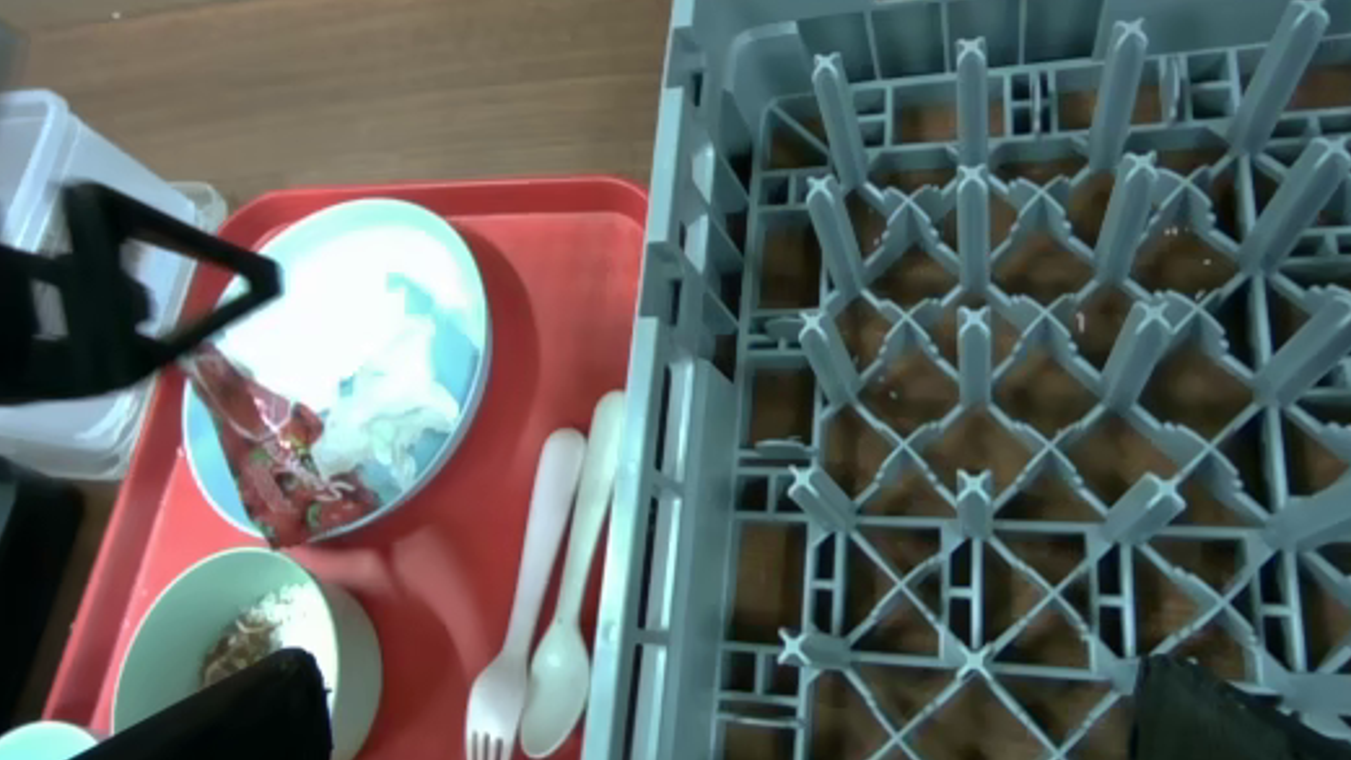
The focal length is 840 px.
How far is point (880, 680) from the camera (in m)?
0.318
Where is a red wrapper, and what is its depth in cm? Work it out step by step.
Pixel: (302, 504)
Endpoints: (231, 470), (313, 410)
Apparent span = sqrt((313 - 231)^2 + (470 - 410)^2) = 102 px
Real span ≈ 4.6 cm
Depth = focal length * real span / apparent span = 840 * 4.6 / 102 = 37.9 cm
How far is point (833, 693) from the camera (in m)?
0.321
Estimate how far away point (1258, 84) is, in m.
0.312
